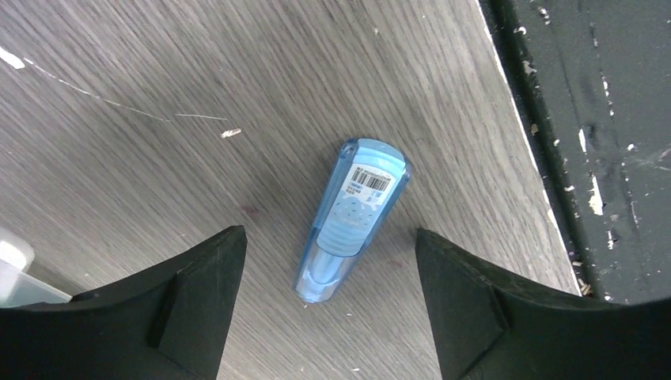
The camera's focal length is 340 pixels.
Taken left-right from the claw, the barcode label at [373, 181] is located 17 millimetres right.
